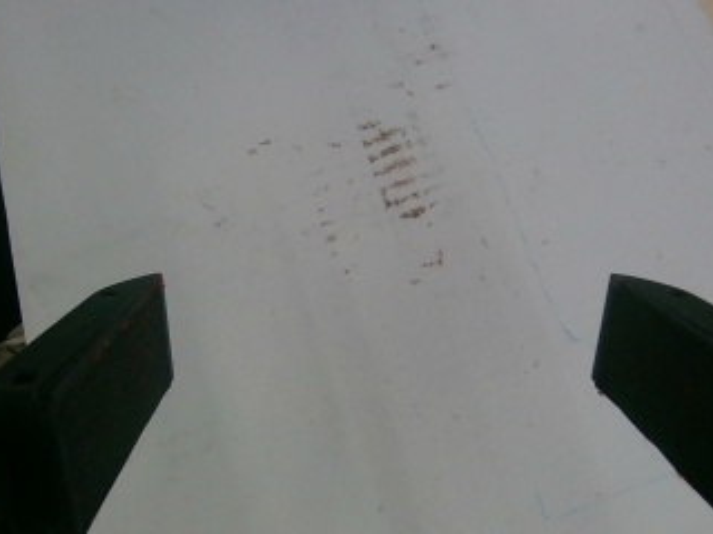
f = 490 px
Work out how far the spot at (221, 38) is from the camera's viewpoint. 32.5 cm
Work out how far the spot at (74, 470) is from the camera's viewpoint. 6.0 cm
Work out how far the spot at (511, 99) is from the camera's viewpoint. 33.5 cm
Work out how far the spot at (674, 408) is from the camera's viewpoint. 7.9 cm
